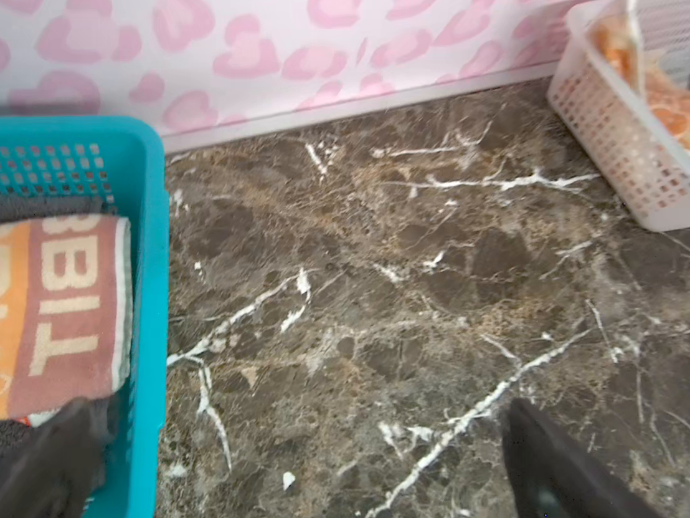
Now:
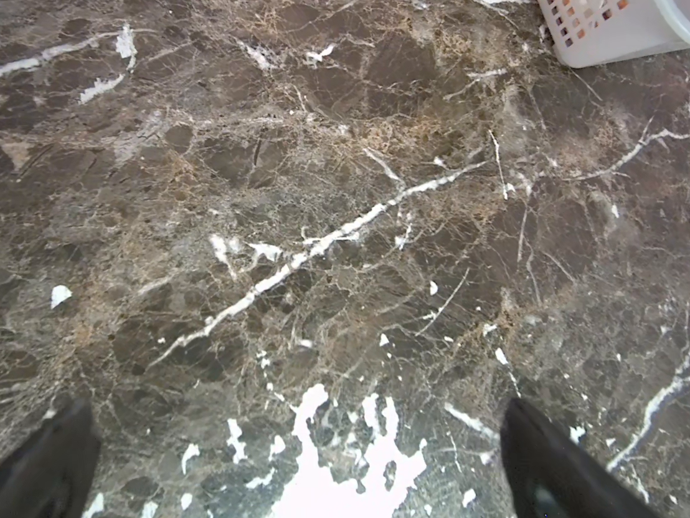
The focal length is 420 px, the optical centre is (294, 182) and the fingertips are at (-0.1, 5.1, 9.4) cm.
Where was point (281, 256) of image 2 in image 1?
[432, 436]
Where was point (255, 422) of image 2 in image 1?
out of view
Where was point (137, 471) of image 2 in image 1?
out of view
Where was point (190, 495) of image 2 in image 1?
out of view
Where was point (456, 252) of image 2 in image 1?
[579, 419]
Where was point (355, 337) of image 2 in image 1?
[504, 505]
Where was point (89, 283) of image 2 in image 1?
[305, 469]
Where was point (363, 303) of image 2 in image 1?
[505, 473]
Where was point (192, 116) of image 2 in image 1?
[352, 329]
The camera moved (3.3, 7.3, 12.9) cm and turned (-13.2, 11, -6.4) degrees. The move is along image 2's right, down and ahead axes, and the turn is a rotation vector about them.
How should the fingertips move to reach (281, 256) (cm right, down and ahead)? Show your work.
In image 1: (432, 436)
Lens distortion: small, but non-square pixels can throw off triangulation
Depth by eye ≈ 26.0 cm
Right of the camera ≈ -0.8 cm
Down from the camera ≈ 4.3 cm
From the fingertips = (right, down, depth) - fingertips = (-0.8, 4.3, 26.0) - (-0.1, 5.1, 9.4) = (-0.7, -0.8, 16.6) cm
Is that point where the fingertips would close? no
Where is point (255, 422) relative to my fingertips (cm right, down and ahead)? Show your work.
In image 1: out of view, so can't triangulate
Depth by eye ≈ 23.1 cm
Right of the camera ≈ -2.1 cm
Down from the camera ≈ 12.4 cm
From the fingertips = (right, down, depth) - fingertips = (-2.1, 12.4, 23.1) - (-0.1, 5.1, 9.4) = (-2.0, 7.3, 13.7) cm
Is that point where the fingertips would close? no
